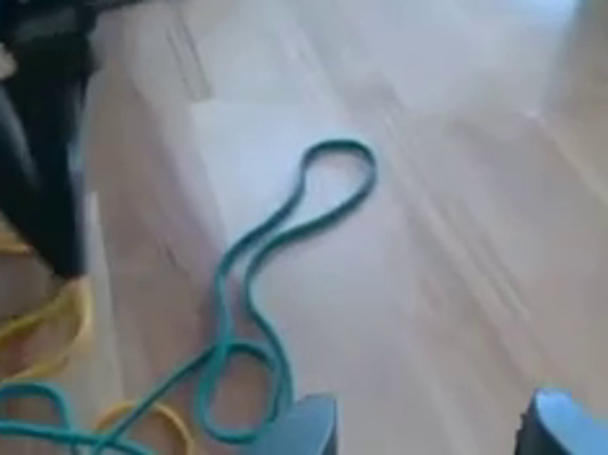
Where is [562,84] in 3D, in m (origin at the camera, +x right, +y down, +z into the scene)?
(0.112, -0.062, 0.361)

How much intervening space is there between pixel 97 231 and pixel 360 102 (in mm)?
125

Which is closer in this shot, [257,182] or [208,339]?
[208,339]

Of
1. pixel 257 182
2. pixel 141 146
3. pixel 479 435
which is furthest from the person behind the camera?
pixel 141 146

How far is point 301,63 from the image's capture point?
1.302 feet

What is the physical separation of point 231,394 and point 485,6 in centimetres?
25.7

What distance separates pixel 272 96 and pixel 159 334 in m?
0.141

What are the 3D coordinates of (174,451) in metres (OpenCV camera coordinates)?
(-0.037, 0.064, 0.239)

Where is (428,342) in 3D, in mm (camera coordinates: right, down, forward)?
(39, 36, 259)

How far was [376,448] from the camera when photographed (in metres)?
0.233

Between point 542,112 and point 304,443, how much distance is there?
0.946 ft

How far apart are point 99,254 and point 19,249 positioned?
3.1 centimetres

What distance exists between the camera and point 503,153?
0.328 m

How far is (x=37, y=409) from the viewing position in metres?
0.257

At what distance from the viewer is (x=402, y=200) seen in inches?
12.35

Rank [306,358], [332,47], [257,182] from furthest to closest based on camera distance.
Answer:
[332,47]
[257,182]
[306,358]

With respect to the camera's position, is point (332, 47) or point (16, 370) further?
point (332, 47)

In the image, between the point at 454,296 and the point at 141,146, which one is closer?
the point at 454,296

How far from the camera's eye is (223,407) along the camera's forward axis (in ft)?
0.817

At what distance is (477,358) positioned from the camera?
25.3cm

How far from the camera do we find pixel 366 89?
1.227 feet

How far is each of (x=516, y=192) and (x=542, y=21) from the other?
13.2cm

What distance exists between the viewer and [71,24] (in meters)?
0.261
